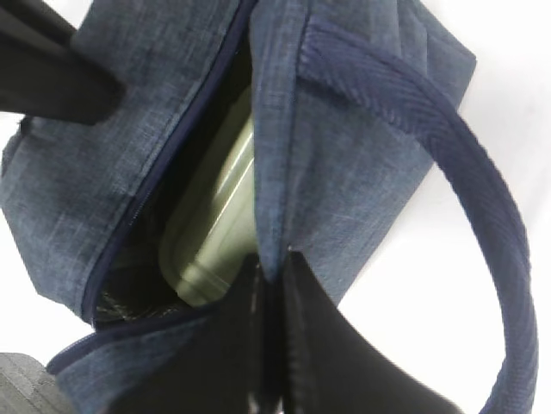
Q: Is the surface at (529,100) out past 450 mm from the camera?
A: no
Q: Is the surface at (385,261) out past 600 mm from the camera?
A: no
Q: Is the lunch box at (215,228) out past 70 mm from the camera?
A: yes
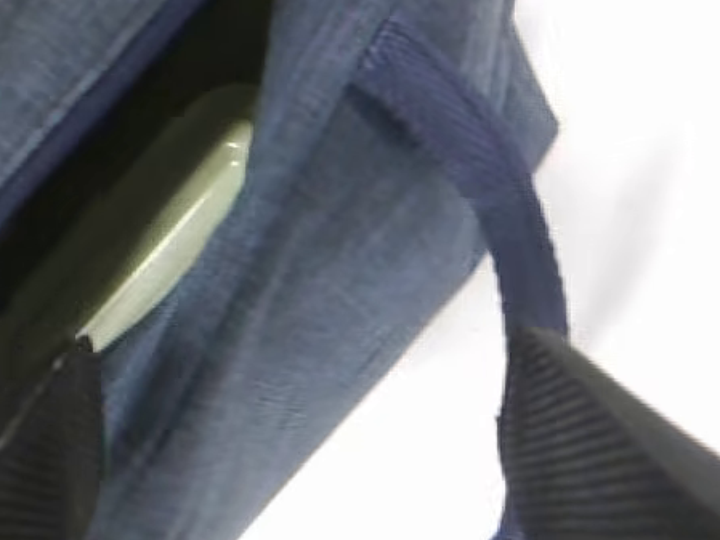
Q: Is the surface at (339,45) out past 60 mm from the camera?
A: yes
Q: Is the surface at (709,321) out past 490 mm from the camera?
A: no
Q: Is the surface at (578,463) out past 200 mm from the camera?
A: no
